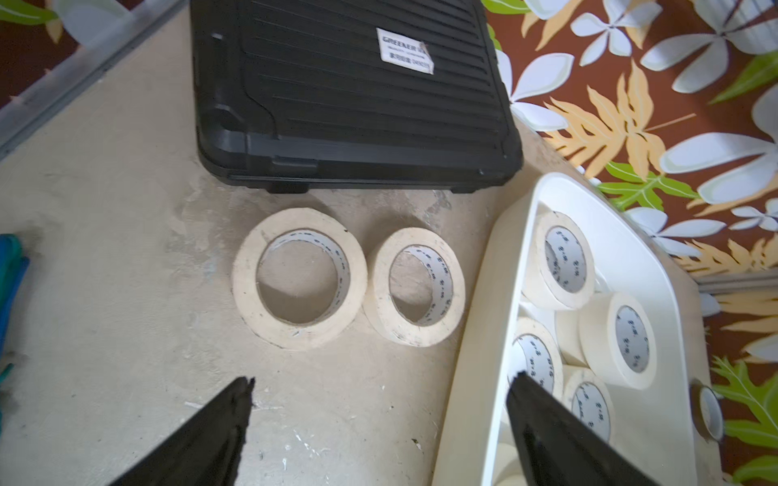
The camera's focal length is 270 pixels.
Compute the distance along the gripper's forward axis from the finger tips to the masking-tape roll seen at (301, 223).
16.5cm
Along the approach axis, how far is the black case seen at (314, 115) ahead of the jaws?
19.1cm
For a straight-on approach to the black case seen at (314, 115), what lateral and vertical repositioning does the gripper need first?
6.1cm left; 7.1cm up
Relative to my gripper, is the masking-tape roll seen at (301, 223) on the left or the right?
Left
